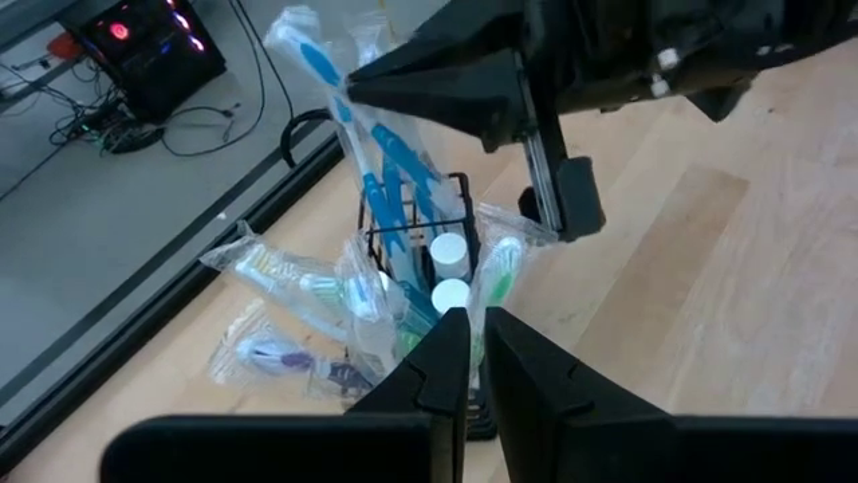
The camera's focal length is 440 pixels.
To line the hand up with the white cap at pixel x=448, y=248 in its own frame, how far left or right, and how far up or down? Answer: left by 0.1 centimetres, then down by 3.4 centimetres
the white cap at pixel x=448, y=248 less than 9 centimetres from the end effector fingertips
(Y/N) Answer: N
